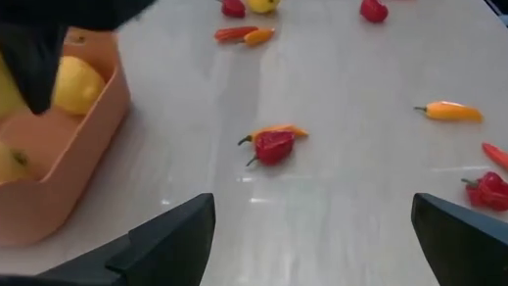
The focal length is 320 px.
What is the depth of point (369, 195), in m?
0.263
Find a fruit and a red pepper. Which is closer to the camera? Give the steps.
Fruit: pixel (79, 84), depth ≈ 28.8 cm
Red pepper: pixel (490, 193), depth ≈ 23.6 cm
Depths: 23.6 < 28.8
Closer: red pepper
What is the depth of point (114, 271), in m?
0.058
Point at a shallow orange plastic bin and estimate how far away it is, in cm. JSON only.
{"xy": [19, 212], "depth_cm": 20.5}
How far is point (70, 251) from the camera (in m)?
0.237
